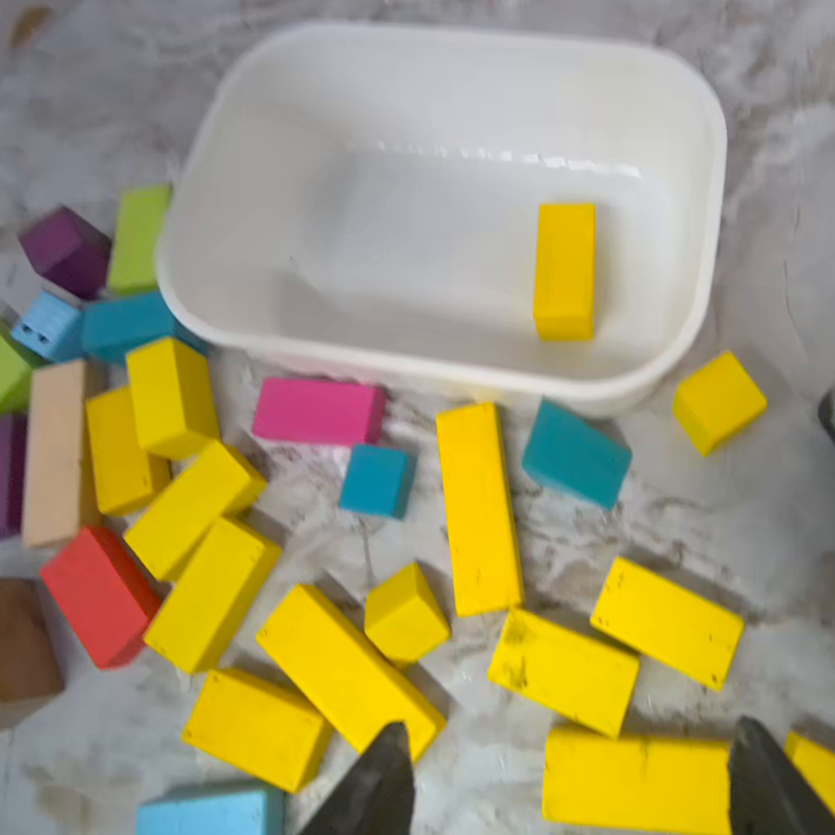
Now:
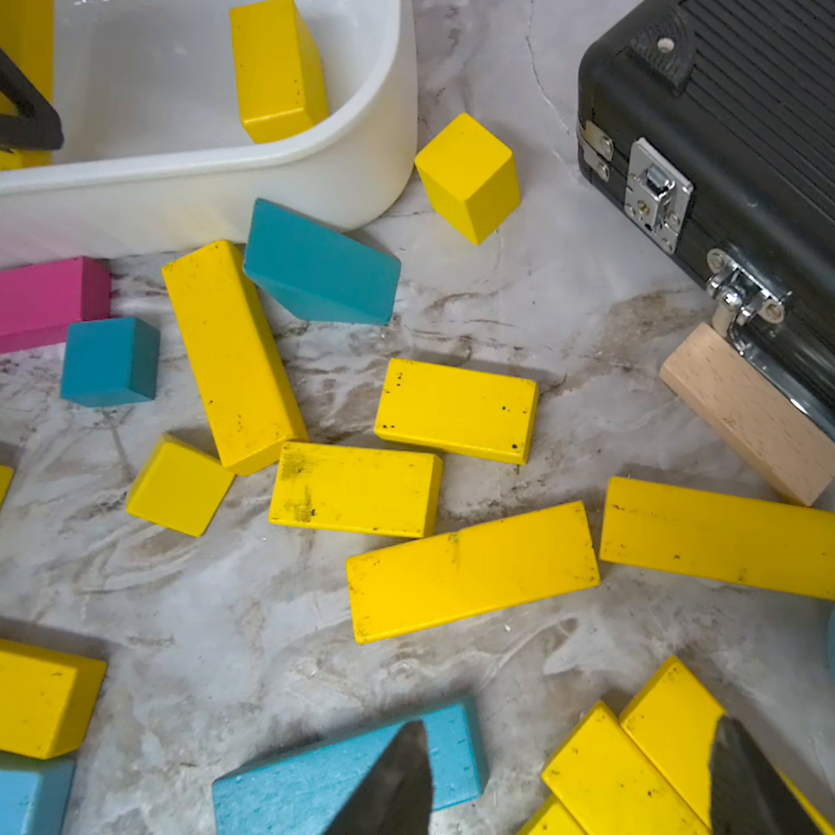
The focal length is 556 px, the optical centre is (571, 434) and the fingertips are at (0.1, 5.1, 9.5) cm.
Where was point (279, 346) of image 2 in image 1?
[514, 504]
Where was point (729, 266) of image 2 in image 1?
out of view
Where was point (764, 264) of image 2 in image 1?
out of view
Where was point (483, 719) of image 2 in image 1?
out of view
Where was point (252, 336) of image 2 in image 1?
[502, 502]
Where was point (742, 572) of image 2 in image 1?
out of view
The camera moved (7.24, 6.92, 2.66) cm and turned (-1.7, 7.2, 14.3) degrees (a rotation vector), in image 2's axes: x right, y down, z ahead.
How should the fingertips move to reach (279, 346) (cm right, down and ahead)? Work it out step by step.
Match in image 1: (514, 504)
Lens distortion: small
Without the rotation = (514, 504) rotated by (1.7, -7.2, -14.3) degrees = (461, 509)
Shift in x = 461 − 279 = 182 px
Pixels from centre = 461 − 571 = -110 px
Depth = (focal length × move right − pixels from centre × move ahead) / shift = (556 × 7.24 − (-110) × 2.66) / 182 = (4025.44 − (-292.6)) / 182 = 4318.04 / 182 = 23.7 cm
Right of the camera ≈ -12.4 cm
Down from the camera ≈ -3.5 cm
Offset = (right, down, depth) − fingertips = (-12.4, -3.5, 23.7) − (0.1, 5.1, 9.5) = (-12.5, -8.6, 14.2) cm
Would closing now pinch that exact spot? no
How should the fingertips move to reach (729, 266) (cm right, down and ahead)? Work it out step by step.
Match in image 1: out of view, so can't triangulate
Estimated depth ≈ 19.8 cm
Right of the camera ≈ 5.7 cm
Down from the camera ≈ -5.6 cm
Offset = (right, down, depth) − fingertips = (5.7, -5.6, 19.8) − (0.1, 5.1, 9.5) = (5.6, -10.7, 10.3) cm
Would closing now pinch that exact spot? no
